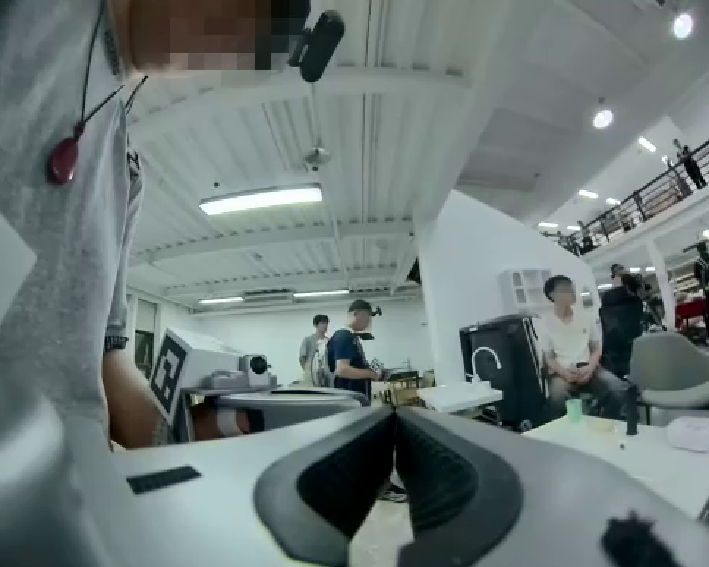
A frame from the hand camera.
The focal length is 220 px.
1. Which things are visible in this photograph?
Visible are gripper fingers, several people, tables, a grey chair, a green cup, ceiling lights and a balcony railing.
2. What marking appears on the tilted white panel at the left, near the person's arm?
A black and white square marker pattern.
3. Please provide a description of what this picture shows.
The picture shows a bright, white indoor workspace with several people standing or seated, viewed from behind a pair of dark gripper fingers.
4. Which lies at the greater depth: the spot at pixel (444, 393) or the cup at pixel (573, 410)?
spot at pixel (444, 393)
